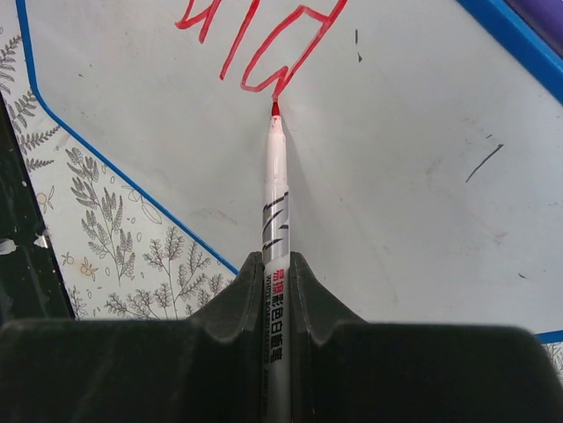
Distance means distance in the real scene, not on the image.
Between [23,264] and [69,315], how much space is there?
0.054m

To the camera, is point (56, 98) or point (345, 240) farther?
point (56, 98)

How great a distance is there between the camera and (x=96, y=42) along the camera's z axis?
0.169 meters

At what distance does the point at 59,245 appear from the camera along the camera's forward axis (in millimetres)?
263

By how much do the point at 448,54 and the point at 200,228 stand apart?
18.9 cm

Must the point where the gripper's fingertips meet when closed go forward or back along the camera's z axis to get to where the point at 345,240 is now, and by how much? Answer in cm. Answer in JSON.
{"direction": "forward", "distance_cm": 2.6}

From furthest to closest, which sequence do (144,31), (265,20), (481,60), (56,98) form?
(56,98) → (144,31) → (265,20) → (481,60)

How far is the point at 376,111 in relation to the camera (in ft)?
0.401

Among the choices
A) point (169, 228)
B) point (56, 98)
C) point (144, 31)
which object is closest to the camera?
point (144, 31)

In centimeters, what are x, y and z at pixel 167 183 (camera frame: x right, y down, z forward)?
(-7.5, -2.1, 22.7)

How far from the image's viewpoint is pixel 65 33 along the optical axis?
0.175 meters

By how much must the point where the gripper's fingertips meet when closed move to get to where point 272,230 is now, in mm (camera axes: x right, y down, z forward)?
(-2, -14, -25)

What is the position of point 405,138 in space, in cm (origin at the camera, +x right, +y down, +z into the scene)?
(4.5, -2.7, 12.3)

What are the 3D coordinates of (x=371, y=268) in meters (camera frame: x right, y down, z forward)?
(0.047, 0.027, 0.179)

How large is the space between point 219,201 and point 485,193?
141mm

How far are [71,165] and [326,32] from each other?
0.230 meters

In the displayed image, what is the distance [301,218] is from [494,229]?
0.087m

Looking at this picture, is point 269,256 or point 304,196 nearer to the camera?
point 269,256

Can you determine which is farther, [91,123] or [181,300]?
[181,300]

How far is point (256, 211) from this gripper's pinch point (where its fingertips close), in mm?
55

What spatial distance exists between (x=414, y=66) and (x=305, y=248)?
0.372 ft

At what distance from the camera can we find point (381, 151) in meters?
0.131

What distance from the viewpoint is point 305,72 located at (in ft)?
0.413

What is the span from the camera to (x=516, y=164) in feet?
0.363

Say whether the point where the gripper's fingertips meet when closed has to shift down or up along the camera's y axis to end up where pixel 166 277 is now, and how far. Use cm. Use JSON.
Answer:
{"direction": "down", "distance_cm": 2.8}

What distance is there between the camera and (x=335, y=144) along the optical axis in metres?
0.140

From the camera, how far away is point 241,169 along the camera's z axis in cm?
17.9
